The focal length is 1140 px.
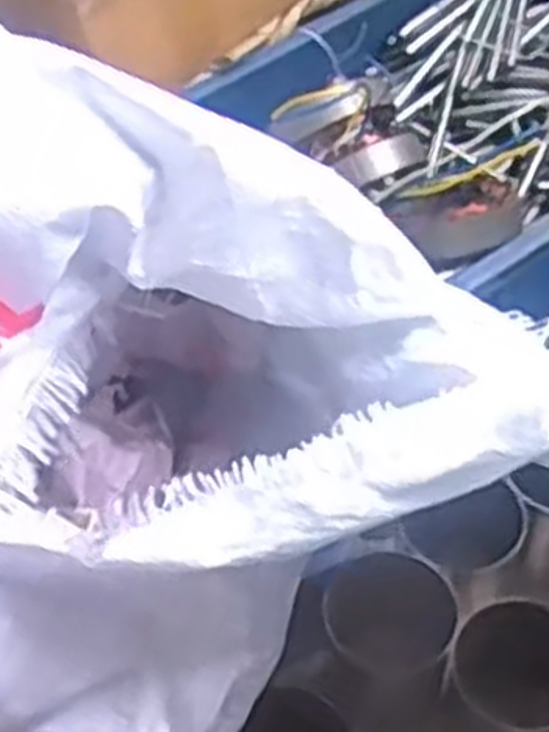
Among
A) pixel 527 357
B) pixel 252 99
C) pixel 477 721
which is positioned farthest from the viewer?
pixel 252 99

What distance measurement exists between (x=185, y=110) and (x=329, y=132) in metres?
0.267

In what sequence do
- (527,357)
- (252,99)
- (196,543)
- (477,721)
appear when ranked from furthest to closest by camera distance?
1. (252,99)
2. (477,721)
3. (527,357)
4. (196,543)

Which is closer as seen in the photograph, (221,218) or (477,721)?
(221,218)

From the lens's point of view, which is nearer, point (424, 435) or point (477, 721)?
point (424, 435)

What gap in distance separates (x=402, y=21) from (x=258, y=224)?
0.421 meters

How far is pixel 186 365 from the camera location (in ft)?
2.667

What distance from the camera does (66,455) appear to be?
71.5cm

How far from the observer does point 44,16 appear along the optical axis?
854mm

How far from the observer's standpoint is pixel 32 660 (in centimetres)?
63.4

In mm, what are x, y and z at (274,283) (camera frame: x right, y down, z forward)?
(0, -49, 681)

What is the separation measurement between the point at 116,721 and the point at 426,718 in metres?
0.288

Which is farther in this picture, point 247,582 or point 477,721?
point 477,721

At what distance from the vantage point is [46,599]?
0.628 metres

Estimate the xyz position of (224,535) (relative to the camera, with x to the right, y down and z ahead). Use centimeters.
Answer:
(-2.7, 9.2, 61.4)

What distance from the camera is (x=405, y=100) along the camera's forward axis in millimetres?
971

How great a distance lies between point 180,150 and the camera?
2.064ft

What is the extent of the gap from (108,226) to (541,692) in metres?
0.481

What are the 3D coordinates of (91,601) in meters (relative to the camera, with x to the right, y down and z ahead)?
(-0.105, 0.135, 0.646)

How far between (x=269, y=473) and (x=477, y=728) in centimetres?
29.8

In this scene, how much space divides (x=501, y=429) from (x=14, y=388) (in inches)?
10.72

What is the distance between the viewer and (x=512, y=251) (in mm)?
803

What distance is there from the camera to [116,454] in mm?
750
